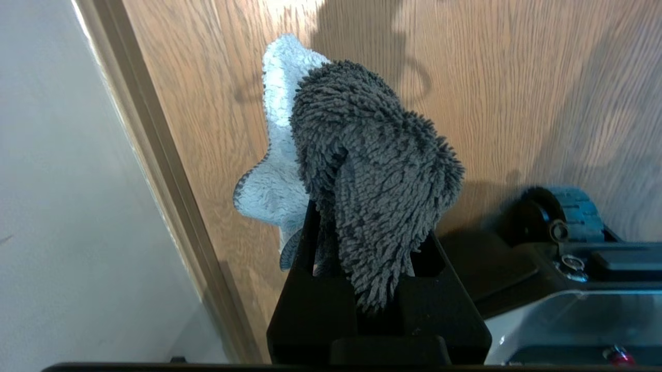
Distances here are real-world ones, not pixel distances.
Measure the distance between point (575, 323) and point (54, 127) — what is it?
1.921 ft

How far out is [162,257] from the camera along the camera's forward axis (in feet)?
1.67

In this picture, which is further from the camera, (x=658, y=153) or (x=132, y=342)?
(x=658, y=153)

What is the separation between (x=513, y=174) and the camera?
1.816ft

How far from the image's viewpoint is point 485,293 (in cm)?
38.8

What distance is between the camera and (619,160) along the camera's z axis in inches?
21.10

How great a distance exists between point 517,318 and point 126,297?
0.47 meters

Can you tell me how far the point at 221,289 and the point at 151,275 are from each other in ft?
0.71

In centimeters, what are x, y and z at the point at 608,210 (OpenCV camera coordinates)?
(48.8, 2.7, 58.5)

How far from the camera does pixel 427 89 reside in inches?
18.96

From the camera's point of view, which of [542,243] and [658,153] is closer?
[542,243]

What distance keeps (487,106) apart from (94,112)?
0.51 m

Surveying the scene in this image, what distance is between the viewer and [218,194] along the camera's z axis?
0.58 metres

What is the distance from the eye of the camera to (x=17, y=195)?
0.29m

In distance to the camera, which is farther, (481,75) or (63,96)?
(481,75)

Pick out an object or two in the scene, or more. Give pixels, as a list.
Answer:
- cloth (372, 171)

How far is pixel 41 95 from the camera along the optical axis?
1.046 ft

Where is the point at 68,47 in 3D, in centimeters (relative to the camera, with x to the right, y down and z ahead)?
(-27.5, -15.5, 35.2)
